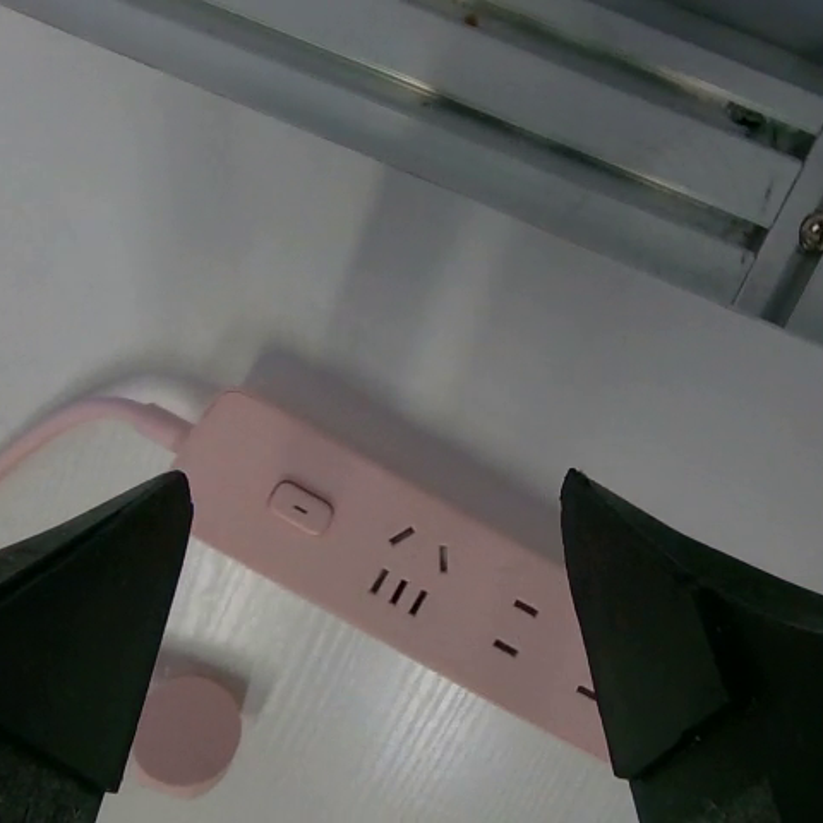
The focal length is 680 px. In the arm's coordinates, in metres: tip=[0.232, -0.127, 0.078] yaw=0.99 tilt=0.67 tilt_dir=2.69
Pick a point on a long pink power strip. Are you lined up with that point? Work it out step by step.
Long pink power strip: pixel (292, 504)
Where the gripper would land if it went straight down: (405, 419)
Error right in the image ≈ -0.032 m
Error up in the image ≈ -0.021 m
Image right, in the arm's axes = (cos(yaw), sin(yaw)) = (cos(0.99), sin(0.99)) = (0.549, 0.836)
Image up, in the arm's axes = (-sin(yaw), cos(yaw)) = (-0.836, 0.549)
Move = error right * image right + error up * image up = -0.032 * (0.549, 0.836) + (-0.021) * (-0.836, 0.549) = (0.000, -0.038) m
Goal = tip + move = (0.232, -0.127) + (0.000, -0.038) = (0.232, -0.165) m
Distance to move = sqrt(0.000^2 + (-0.038)^2) = 0.038 m
Lined up (within 0.02 m)? 0.038 >= 0.02, so no
